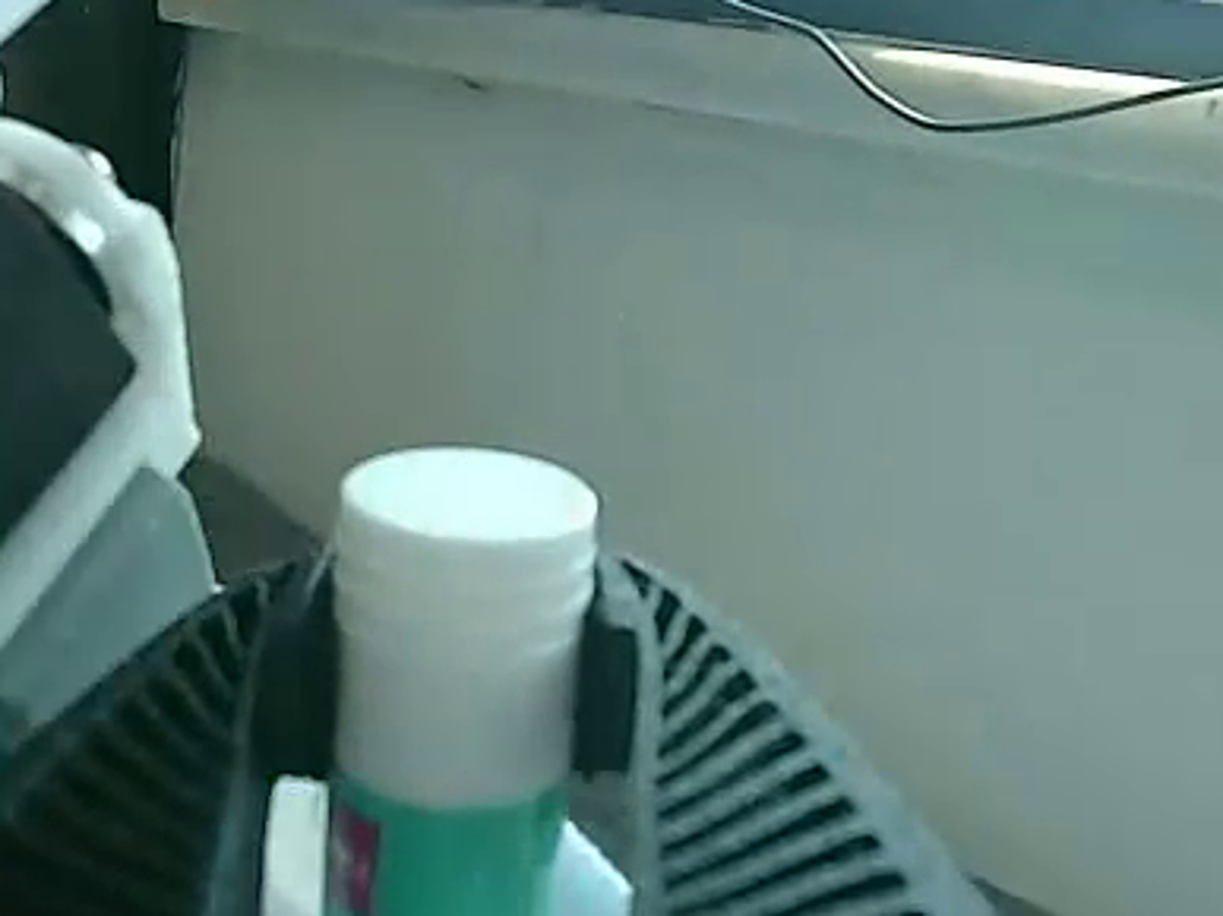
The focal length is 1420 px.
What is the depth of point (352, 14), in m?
0.59
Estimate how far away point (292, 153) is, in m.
0.69
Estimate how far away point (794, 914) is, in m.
0.09
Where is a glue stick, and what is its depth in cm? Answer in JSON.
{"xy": [462, 551], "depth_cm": 10.9}
